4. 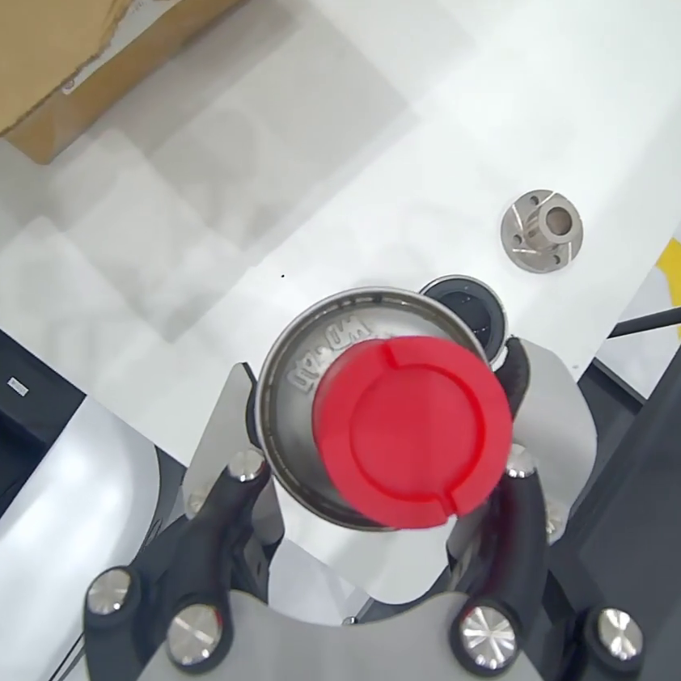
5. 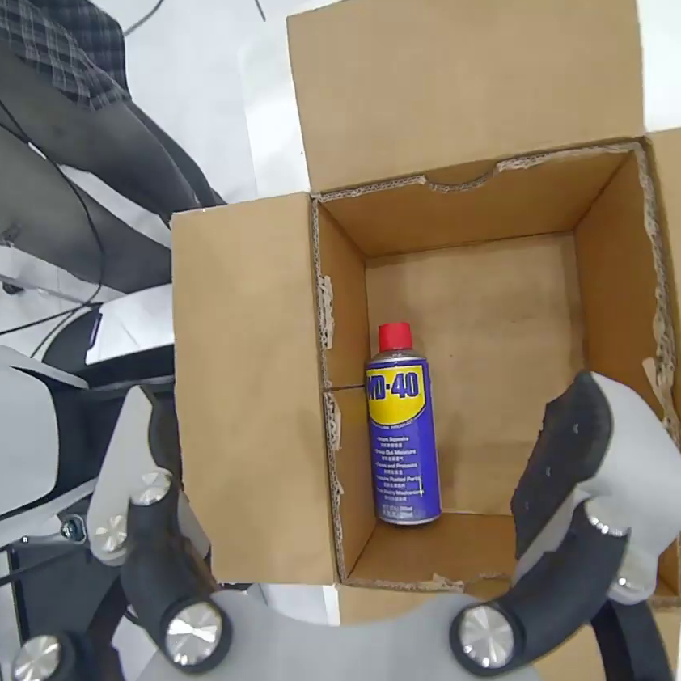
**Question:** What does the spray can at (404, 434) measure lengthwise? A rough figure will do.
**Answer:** 195 mm

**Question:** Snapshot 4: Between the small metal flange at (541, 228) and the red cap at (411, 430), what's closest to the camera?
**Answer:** the red cap

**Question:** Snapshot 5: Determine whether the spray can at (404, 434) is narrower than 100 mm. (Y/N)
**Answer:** Y

